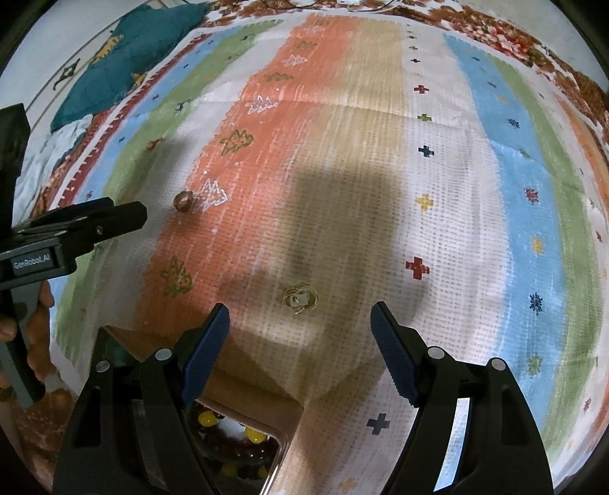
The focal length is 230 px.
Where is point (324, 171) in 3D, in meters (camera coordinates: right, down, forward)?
(0.018, -0.068, 0.195)

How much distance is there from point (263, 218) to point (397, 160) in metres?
0.130

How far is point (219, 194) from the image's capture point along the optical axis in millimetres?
202

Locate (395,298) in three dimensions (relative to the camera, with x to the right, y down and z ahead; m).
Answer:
(0.064, 0.034, 0.153)

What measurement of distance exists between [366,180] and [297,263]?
0.091 meters

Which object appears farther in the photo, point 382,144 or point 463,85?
point 463,85

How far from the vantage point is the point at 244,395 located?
4.72 inches

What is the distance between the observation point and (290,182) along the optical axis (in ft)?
0.644

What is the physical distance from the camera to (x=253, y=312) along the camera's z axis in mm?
166

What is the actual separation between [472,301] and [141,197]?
0.343m

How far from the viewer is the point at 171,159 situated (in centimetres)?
23.4

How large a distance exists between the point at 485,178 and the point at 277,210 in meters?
0.203

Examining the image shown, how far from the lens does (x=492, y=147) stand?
0.178m

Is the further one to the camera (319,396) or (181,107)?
(181,107)

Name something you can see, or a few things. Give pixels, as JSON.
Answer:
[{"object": "small coiled gold chain", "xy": [300, 299]}, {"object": "open jewelry box", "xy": [243, 430]}]

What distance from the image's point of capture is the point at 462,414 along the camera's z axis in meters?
0.111

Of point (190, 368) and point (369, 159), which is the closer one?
point (190, 368)

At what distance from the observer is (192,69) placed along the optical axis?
32.7 centimetres
